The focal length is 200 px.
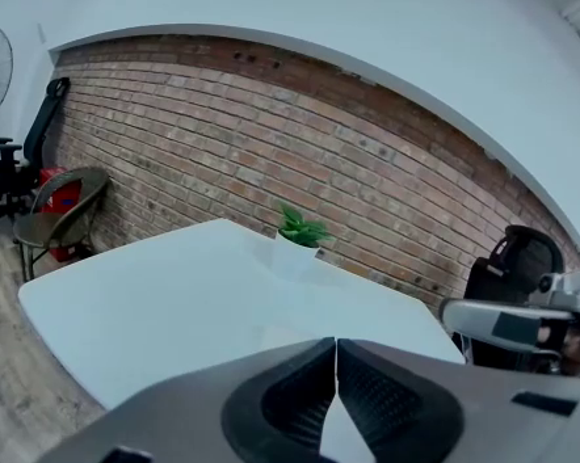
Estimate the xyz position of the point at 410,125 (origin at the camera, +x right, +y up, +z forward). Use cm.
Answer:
(44.7, 42.9, 63.2)

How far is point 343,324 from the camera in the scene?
0.360 metres

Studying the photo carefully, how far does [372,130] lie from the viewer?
671 millimetres

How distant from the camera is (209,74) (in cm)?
75.6

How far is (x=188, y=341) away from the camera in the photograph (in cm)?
22.9

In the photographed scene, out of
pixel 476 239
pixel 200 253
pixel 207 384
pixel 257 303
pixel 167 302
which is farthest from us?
pixel 476 239

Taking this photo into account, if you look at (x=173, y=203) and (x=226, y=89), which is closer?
(x=226, y=89)

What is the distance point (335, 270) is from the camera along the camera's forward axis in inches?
24.52

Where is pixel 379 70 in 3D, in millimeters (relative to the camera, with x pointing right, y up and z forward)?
(268, 549, 515)

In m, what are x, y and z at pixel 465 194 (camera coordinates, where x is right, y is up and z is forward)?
(0.728, 0.170, 0.630)

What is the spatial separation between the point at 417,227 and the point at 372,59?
0.656m

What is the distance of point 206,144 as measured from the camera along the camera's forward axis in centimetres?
81.3

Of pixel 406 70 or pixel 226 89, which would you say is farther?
pixel 226 89

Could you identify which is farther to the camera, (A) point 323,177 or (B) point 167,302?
(A) point 323,177

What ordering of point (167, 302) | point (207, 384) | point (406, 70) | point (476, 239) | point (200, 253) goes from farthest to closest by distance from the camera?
point (476, 239), point (406, 70), point (200, 253), point (167, 302), point (207, 384)

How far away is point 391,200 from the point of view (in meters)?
0.706

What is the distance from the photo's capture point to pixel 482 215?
62.5cm

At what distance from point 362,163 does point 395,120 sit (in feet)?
0.728

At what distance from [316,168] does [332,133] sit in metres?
0.150

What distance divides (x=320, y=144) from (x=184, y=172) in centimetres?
60.2

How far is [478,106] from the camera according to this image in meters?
0.446

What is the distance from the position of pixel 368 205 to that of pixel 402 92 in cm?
45.0

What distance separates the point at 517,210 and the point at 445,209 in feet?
1.475
